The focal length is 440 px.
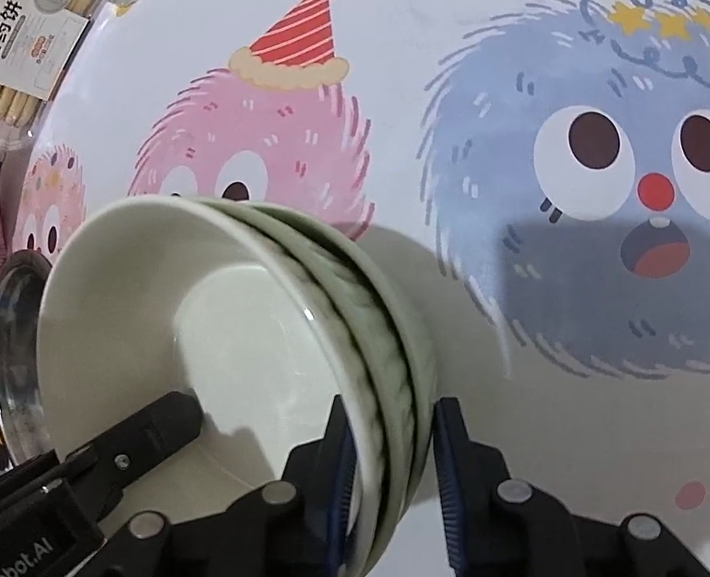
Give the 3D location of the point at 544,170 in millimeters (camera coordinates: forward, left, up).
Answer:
(145, -69, 44)

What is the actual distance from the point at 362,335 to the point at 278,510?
40 millimetres

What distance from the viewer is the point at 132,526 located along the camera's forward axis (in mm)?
64

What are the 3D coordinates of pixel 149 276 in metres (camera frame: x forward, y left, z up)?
(0.130, 0.067, 0.004)

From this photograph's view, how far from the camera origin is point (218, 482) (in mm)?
144

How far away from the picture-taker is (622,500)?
0.129 meters

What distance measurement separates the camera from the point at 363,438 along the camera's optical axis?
8.1 cm

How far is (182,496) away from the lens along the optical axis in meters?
0.134

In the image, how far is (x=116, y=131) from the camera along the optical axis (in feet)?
0.827

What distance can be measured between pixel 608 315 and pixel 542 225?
4.0cm

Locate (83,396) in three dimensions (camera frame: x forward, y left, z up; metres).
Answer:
(0.122, 0.092, -0.035)

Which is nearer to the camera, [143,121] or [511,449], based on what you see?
[511,449]

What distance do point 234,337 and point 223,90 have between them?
0.143 m

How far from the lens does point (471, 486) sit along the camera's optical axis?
0.078 meters

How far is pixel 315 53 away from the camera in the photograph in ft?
0.613

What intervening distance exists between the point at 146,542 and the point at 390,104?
17.2 cm

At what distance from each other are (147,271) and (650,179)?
0.176 meters

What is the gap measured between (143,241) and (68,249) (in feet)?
0.077

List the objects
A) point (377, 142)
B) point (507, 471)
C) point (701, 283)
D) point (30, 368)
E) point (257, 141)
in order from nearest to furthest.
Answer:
1. point (507, 471)
2. point (701, 283)
3. point (377, 142)
4. point (257, 141)
5. point (30, 368)

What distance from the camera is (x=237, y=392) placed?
145mm

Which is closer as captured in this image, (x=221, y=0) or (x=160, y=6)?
(x=221, y=0)

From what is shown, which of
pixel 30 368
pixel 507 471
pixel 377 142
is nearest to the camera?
pixel 507 471

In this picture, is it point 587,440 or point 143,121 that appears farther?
point 143,121
